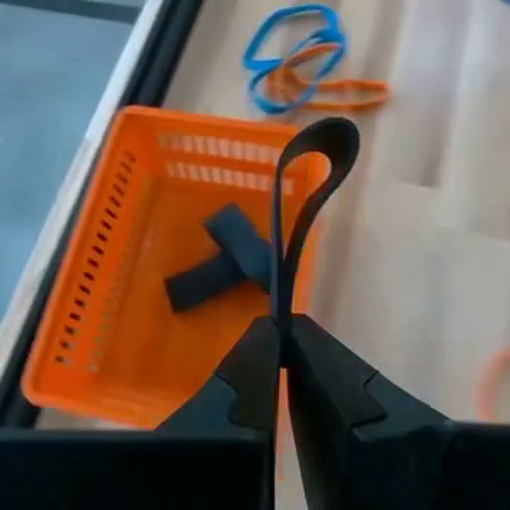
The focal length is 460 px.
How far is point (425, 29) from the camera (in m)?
0.303
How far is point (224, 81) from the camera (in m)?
0.306
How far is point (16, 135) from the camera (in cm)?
136.7
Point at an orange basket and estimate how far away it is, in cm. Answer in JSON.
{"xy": [126, 356], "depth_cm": 25.1}
